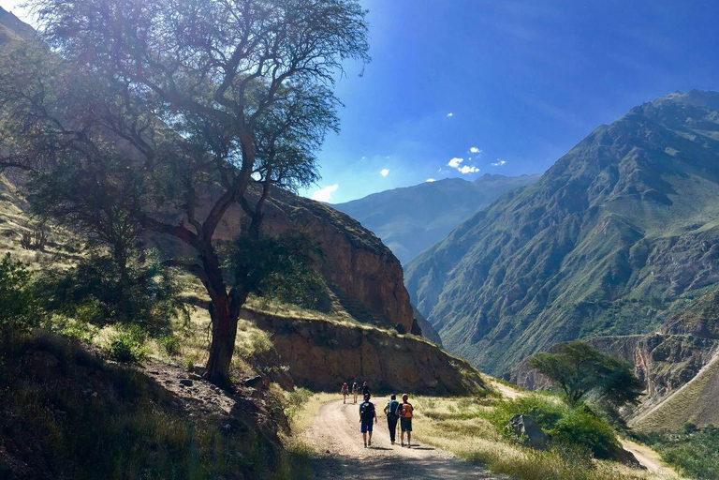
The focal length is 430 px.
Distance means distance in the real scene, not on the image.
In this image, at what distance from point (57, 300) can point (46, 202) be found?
2533 millimetres

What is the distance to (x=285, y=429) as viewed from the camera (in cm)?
1356

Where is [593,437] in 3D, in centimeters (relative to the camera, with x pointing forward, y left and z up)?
(1961, -1056, -891)

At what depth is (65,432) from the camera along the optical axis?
19.2 feet

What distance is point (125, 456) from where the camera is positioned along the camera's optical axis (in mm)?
6145

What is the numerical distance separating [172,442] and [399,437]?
10425 mm

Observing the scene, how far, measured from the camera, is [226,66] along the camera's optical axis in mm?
14273

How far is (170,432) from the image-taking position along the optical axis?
7367mm

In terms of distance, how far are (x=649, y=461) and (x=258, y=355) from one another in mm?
31349

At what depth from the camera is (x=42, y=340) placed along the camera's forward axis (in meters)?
7.81

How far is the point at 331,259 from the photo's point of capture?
70.1m

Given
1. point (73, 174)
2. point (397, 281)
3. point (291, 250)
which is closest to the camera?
point (73, 174)

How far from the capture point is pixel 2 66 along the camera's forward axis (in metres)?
12.2

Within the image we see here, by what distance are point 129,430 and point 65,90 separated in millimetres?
10525

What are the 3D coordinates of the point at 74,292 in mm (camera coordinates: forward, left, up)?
(11023, 7243, -1320)

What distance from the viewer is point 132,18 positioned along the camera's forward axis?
1293cm

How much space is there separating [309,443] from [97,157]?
1048 centimetres

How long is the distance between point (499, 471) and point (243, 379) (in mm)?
10586

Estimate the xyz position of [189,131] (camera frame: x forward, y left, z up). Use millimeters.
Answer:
(14570, 5706, 3631)

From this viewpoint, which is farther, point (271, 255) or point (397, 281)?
point (397, 281)

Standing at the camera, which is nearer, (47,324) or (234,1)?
(47,324)

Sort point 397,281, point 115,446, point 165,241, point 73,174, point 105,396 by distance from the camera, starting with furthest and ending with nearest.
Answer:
point 397,281, point 165,241, point 73,174, point 105,396, point 115,446

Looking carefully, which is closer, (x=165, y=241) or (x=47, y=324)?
(x=47, y=324)
